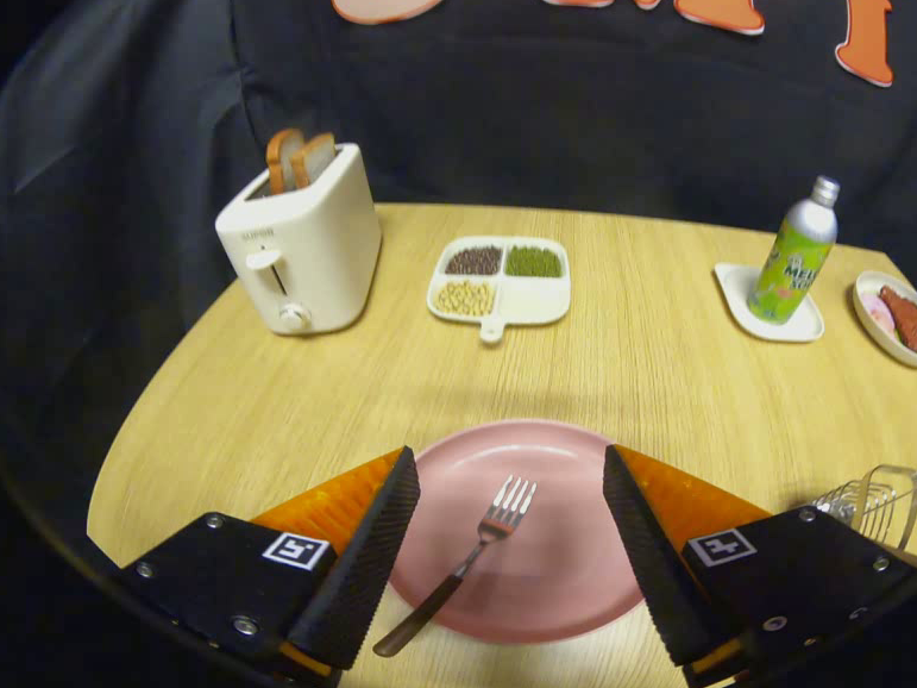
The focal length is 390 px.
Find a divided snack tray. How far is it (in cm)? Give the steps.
Position in the image: (531, 300)
Edges: (427, 289), (570, 289)
Span in pixels = 570 - 427 = 143 px
True span ≈ 16.4 cm
Depth = focal length · true span / span in pixels = 390 · 16.4 / 143 = 44.7 cm
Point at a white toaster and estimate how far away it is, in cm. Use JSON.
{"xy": [297, 237], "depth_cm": 30.8}
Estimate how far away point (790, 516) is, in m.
0.062
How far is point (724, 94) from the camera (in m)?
0.470
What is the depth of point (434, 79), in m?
0.574
